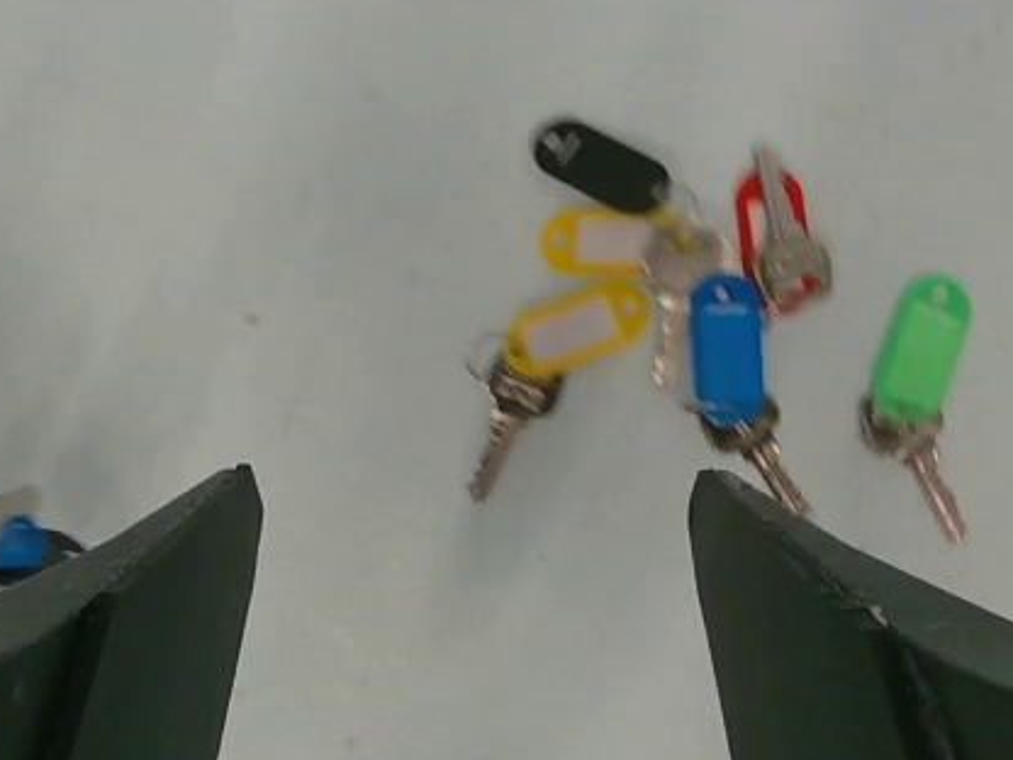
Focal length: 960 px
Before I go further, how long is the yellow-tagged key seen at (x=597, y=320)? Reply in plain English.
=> 5.0 cm.
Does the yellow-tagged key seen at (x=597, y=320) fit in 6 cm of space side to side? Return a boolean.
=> True
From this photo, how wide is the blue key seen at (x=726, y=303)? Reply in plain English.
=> It's about 2.1 cm across.
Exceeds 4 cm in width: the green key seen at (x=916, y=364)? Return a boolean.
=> False
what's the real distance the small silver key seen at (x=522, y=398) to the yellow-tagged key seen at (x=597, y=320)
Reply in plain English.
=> Best guess: 3.5 cm.
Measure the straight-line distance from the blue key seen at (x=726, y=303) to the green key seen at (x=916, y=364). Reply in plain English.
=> I get 6.3 cm.
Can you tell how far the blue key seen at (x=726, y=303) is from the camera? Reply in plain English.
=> The camera is 30.4 cm from the blue key seen at (x=726, y=303).
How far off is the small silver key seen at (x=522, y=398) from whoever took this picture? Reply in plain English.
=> Roughly 31.2 cm from the viewpoint.
